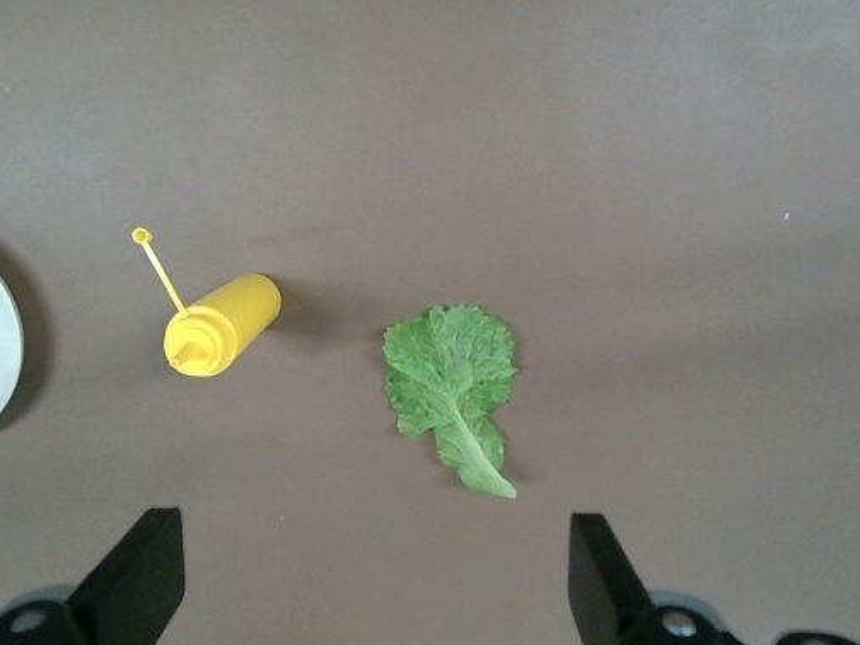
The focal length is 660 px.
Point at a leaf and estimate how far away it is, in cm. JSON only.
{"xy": [449, 354], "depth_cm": 55.1}
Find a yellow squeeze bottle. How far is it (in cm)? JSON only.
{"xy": [214, 328], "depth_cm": 41.6}
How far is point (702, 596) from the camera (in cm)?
60.9
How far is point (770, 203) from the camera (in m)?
0.545
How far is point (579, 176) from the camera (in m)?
0.543
